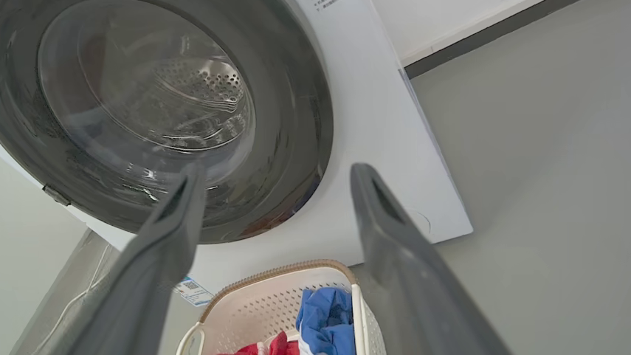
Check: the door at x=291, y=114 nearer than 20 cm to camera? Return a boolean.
false
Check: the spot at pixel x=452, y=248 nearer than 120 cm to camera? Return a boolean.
true
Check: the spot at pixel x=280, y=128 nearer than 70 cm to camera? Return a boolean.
true
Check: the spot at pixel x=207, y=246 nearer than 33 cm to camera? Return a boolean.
false
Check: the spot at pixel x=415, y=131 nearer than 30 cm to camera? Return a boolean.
false
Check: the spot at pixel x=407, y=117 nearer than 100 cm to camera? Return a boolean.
true
